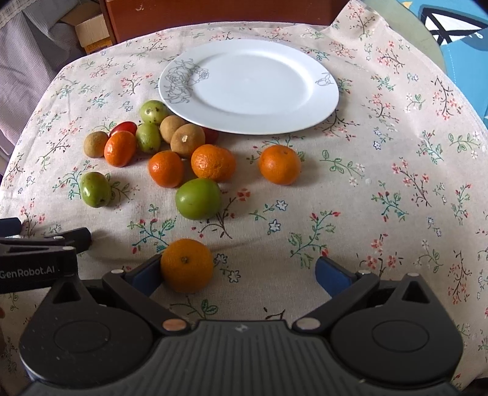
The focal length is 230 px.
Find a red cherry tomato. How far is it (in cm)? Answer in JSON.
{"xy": [127, 125], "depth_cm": 19.2}
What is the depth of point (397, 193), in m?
0.183
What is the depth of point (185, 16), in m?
0.286
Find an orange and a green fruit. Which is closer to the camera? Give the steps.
Orange: at (187, 261), depth ~ 12.8 cm
Green fruit: at (197, 198), depth ~ 14.9 cm
Depths: 12.8 < 14.9
Answer: orange
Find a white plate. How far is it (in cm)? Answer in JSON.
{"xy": [248, 87], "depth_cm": 23.1}
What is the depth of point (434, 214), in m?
0.172
